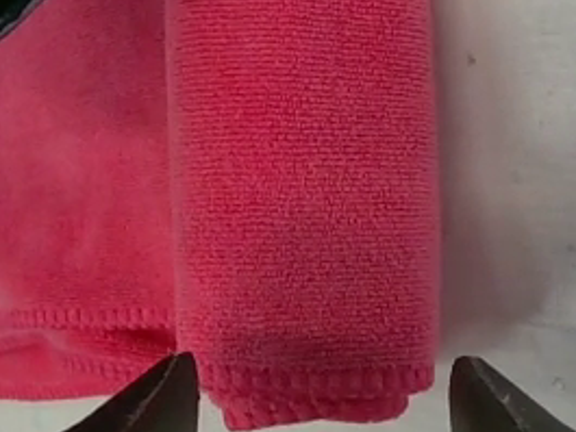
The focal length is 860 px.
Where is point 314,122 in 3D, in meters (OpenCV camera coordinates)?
(0.005, -0.017, 0.161)

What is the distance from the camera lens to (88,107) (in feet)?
0.739

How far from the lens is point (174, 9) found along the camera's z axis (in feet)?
0.566

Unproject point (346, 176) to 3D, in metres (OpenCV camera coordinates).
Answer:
(0.011, -0.007, 0.161)

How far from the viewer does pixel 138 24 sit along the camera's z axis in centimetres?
20.9

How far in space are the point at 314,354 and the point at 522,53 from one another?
7.3cm

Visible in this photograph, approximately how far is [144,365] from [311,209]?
0.311ft

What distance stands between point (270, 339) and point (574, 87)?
7.7cm

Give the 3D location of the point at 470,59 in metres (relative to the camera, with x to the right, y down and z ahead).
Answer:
(0.038, -0.032, 0.178)

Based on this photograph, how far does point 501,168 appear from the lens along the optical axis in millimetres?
179

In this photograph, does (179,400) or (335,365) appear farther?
(335,365)

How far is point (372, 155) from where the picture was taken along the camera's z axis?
0.532ft

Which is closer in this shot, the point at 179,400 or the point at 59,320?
the point at 179,400

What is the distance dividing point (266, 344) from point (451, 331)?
0.175 feet

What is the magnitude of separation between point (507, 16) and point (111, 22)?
0.316 ft

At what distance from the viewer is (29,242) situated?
24.7 cm

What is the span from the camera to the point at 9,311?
0.839 feet

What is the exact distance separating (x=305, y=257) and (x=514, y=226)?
0.160ft

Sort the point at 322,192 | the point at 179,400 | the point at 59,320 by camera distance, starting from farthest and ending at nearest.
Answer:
1. the point at 59,320
2. the point at 322,192
3. the point at 179,400

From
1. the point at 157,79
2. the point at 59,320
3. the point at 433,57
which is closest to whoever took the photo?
the point at 433,57

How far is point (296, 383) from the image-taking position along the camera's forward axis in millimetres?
162

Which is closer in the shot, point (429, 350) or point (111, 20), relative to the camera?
point (429, 350)

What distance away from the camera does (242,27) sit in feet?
0.538
